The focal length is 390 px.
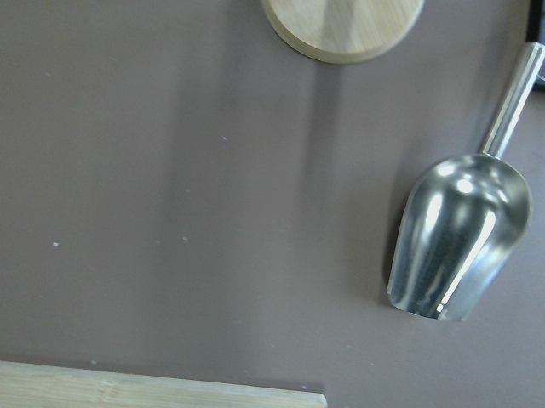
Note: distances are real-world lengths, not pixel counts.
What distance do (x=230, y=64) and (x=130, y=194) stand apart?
0.146 meters

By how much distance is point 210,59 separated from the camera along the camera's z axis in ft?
1.157

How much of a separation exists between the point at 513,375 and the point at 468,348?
0.048 m

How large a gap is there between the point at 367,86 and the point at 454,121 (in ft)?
0.278

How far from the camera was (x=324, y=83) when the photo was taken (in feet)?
1.162

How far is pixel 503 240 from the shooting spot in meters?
0.322

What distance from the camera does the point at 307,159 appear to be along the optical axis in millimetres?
352

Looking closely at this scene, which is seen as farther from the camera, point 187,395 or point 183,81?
point 183,81

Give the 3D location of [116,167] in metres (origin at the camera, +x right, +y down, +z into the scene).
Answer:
(-0.139, -0.032, 0.349)

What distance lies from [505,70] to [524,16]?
2.11 inches

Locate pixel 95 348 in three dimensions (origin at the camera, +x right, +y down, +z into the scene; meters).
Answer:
(-0.156, 0.129, 0.345)

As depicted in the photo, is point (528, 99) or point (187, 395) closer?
point (187, 395)

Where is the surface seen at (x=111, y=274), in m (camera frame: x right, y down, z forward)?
(-0.143, 0.064, 0.347)

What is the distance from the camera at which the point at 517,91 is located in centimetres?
30.3

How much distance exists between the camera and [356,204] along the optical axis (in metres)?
0.352

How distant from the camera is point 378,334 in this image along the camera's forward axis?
350 mm

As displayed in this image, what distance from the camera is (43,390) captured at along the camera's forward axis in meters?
0.328

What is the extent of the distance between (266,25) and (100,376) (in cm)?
33.8

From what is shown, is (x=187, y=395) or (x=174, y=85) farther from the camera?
(x=174, y=85)

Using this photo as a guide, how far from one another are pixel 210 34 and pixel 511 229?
12.00 inches

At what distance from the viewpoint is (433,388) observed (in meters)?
0.349
